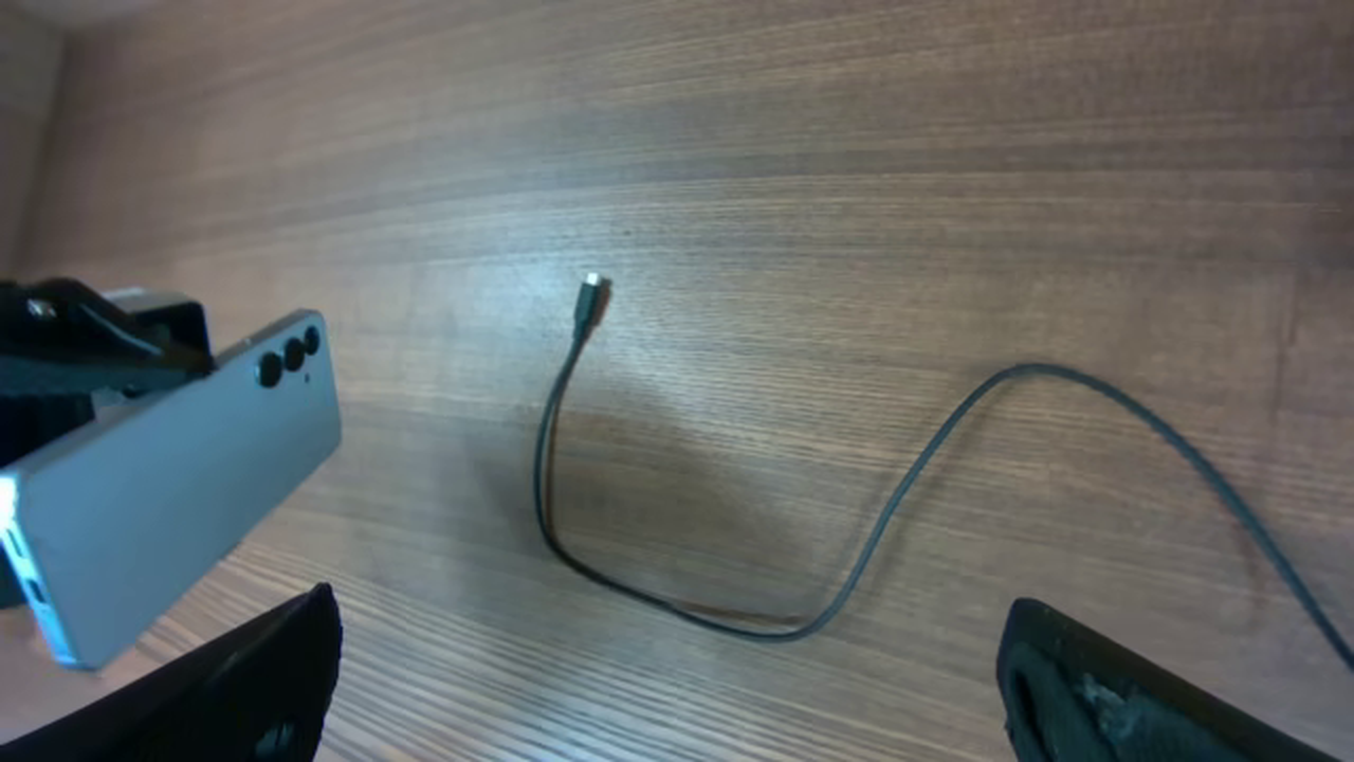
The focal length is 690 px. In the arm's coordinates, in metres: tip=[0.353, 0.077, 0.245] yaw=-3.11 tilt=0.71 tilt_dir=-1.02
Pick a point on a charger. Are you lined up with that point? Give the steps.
Charger: at (589, 307)
Going straight down, the gripper lands at: (885, 539)
Gap right in the image: about -0.163 m
Gap up in the image: about 0.131 m
Image right, in the arm's axes = (cos(yaw), sin(yaw)) = (cos(-3.11), sin(-3.11)) = (-1.000, -0.032)
Image up, in the arm's axes = (-sin(yaw), cos(yaw)) = (0.032, -1.000)
Move = gap right * image right + gap up * image up = -0.163 * (-1.000, -0.032) + 0.131 * (0.032, -1.000) = (0.167, -0.126) m
Goal = tip + move = (0.353, 0.077) + (0.167, -0.126) = (0.520, -0.049) m
Length of the move = sqrt(0.167^2 + (-0.126)^2) = 0.209 m
Lined up (within 0.02 m)? 0.209 >= 0.02, so no
